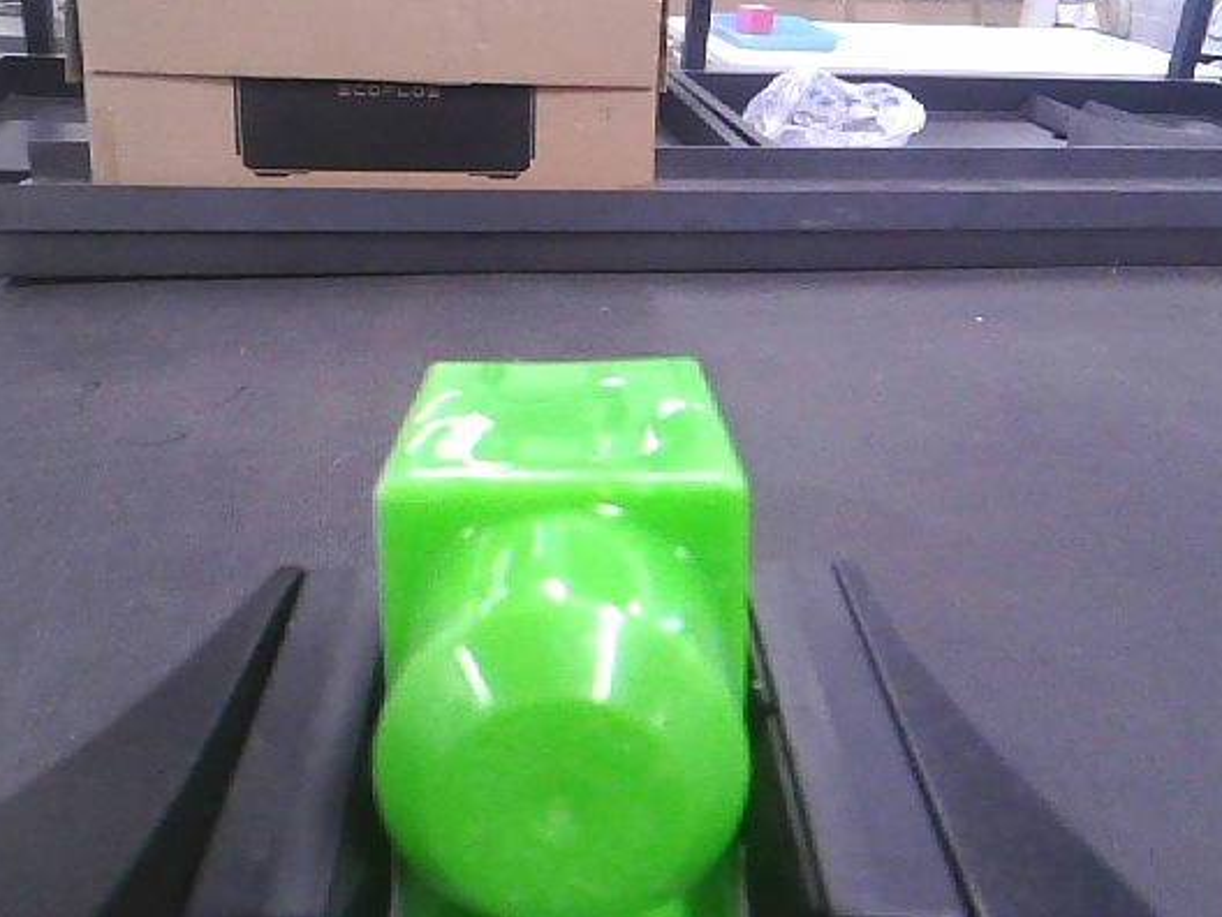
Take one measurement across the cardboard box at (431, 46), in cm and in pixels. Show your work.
Real span: about 44.5 cm
Edge pixels: (82, 42), (661, 50)
Span in pixels = sqrt((661 - 82)^2 + (50 - 42)^2) = 579 px
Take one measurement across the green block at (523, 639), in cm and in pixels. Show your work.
Real span: about 2.9 cm
Edge pixels: (386, 638), (747, 641)
Span in pixels = sqrt((747 - 386)^2 + (641 - 638)^2) = 361 px
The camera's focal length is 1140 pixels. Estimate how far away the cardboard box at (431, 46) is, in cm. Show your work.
Depth = focal length * real span / span in pixels = 1140 * 44.5 / 579 = 87.6 cm
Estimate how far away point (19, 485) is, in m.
0.64
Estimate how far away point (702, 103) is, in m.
1.75
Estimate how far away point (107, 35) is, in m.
0.86
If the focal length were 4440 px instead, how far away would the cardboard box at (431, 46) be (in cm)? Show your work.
Depth = focal length * real span / span in pixels = 4440 * 44.5 / 579 = 341.2 cm
